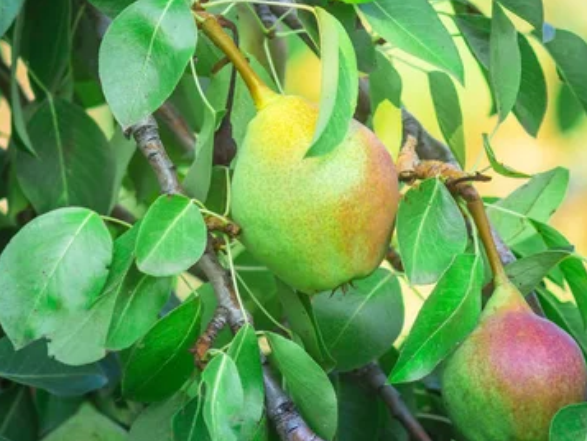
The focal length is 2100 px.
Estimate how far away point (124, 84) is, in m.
0.732
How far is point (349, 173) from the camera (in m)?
0.729
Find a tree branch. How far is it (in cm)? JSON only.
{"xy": [406, 418], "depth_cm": 90.7}
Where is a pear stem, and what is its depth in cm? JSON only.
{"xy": [235, 58], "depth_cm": 76.2}
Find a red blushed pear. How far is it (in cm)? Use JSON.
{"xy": [309, 193], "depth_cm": 72.4}
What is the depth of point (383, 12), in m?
0.782
